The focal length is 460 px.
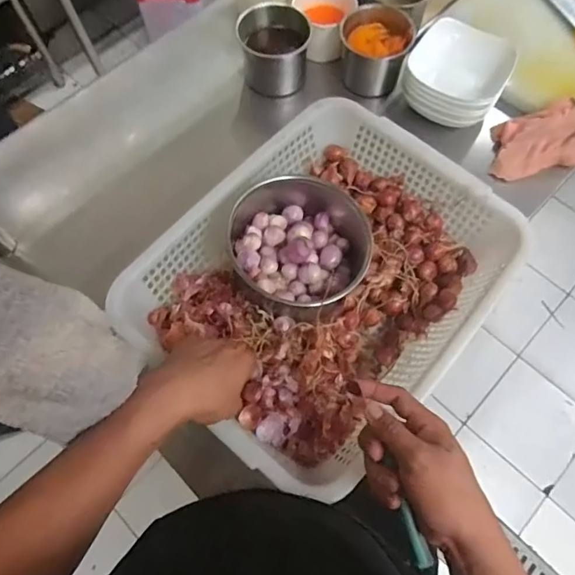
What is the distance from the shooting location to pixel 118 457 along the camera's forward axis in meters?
0.380

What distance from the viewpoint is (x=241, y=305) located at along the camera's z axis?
0.600m

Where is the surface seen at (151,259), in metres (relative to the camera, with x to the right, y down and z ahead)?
(-0.162, -0.032, 0.560)

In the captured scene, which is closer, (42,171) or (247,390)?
(247,390)

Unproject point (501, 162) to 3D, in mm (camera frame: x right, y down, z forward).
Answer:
(338, -196, 726)

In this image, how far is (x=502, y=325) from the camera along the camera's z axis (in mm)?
1540

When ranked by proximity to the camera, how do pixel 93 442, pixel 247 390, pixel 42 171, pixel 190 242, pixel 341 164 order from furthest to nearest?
1. pixel 42 171
2. pixel 341 164
3. pixel 190 242
4. pixel 247 390
5. pixel 93 442

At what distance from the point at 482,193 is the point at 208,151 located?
0.445m

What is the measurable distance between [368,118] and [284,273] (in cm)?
24.1

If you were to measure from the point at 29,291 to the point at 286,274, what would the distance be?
42.6 cm

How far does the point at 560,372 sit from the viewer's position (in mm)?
1451

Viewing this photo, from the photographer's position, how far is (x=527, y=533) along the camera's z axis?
4.200 ft

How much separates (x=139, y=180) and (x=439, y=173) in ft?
1.518

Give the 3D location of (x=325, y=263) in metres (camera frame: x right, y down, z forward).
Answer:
(0.051, -0.031, 0.611)

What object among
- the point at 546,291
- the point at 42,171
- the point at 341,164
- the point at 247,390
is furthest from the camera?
the point at 546,291

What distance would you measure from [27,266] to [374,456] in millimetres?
579

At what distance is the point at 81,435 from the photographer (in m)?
0.389

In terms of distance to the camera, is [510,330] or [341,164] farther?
[510,330]

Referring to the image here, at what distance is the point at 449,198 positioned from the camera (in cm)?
61.8

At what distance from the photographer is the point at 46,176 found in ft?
2.459

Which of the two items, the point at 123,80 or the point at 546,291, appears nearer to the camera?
the point at 123,80

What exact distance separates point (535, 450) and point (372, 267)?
109.0 cm

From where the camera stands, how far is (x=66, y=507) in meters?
0.361
